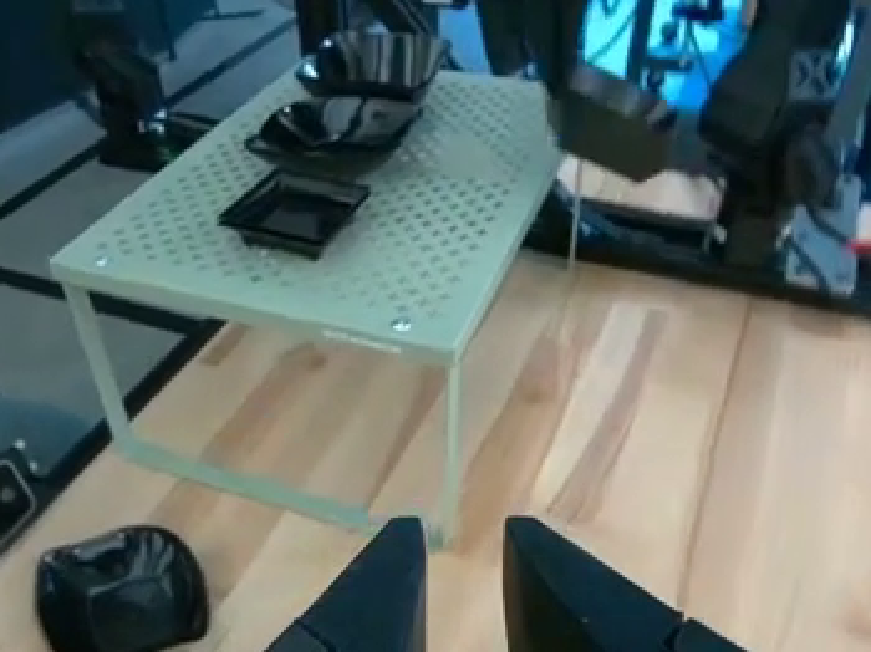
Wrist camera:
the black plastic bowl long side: 0.09 metres
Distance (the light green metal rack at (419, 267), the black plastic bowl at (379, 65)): 0.17 metres
